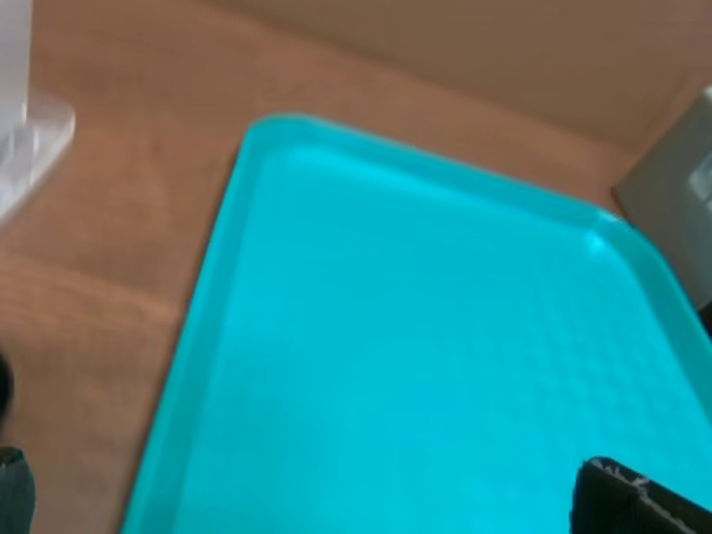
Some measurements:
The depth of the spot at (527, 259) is 379 mm.
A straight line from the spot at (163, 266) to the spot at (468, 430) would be 162 mm long.
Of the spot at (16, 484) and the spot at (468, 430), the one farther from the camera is the spot at (468, 430).
